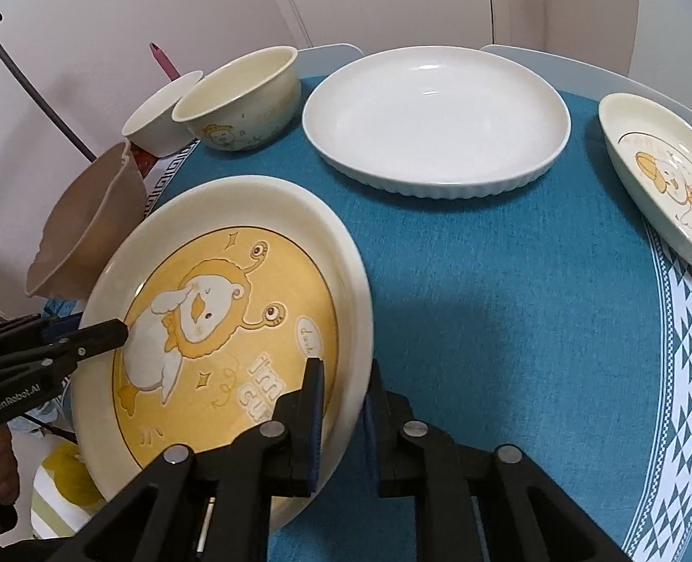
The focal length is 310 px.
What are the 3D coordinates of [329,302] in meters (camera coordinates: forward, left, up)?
(0.131, 0.007, -0.009)

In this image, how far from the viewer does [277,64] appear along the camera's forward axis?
19.2 cm

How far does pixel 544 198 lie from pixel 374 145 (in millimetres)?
98

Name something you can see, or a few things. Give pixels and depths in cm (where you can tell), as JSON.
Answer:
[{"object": "round table", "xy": [514, 325], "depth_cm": 10.9}, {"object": "white deep plate", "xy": [438, 112], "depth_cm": 16.8}, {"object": "small duck plate", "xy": [676, 188]}, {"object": "dark rack pole", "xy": [30, 88]}]

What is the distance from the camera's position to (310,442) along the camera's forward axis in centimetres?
7.4

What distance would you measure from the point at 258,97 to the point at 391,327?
0.151 metres

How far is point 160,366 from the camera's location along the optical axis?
0.468 ft

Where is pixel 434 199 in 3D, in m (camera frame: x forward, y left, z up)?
(0.144, -0.043, 0.039)

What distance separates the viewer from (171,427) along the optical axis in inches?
5.00

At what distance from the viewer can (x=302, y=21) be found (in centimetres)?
77.7

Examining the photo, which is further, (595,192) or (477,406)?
(595,192)

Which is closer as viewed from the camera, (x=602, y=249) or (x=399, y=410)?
(x=399, y=410)

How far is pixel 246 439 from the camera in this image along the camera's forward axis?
6.9cm

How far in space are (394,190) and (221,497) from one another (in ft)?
0.425

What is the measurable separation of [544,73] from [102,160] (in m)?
0.362

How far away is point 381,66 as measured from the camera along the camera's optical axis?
182 mm

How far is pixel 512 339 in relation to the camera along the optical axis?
0.352 ft

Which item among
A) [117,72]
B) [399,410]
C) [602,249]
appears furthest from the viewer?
[117,72]
